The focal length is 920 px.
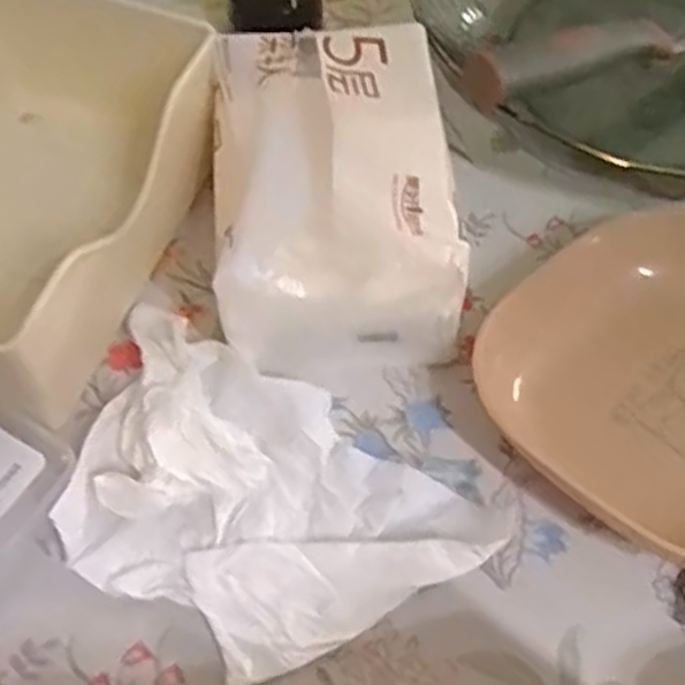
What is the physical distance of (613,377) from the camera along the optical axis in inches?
13.66

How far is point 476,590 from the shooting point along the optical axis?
312 millimetres

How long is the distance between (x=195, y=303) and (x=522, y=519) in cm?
15.6

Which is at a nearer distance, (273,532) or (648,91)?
(273,532)

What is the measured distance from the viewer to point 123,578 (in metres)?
0.313

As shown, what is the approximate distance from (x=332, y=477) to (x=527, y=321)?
3.74 inches

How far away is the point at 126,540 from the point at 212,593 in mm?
38

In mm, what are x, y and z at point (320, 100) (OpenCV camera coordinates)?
(-8, -86, 332)

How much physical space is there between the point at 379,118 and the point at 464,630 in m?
0.181

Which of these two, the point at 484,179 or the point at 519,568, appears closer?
the point at 519,568

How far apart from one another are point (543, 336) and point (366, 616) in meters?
0.124

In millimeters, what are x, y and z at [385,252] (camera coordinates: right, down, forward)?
(15, -30, 312)

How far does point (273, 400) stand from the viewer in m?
0.342

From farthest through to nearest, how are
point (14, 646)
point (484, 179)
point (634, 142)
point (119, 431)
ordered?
point (634, 142), point (484, 179), point (119, 431), point (14, 646)

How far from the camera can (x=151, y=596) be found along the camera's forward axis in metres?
0.310

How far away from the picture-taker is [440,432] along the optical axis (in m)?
0.347

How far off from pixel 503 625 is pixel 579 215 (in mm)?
186

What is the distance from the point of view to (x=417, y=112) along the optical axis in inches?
13.38

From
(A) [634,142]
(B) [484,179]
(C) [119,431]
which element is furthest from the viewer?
(A) [634,142]

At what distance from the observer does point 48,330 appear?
31.0 centimetres

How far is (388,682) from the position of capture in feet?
0.978

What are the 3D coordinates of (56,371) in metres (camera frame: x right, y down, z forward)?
(-0.100, 0.010, 0.328)

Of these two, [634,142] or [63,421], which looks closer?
[63,421]
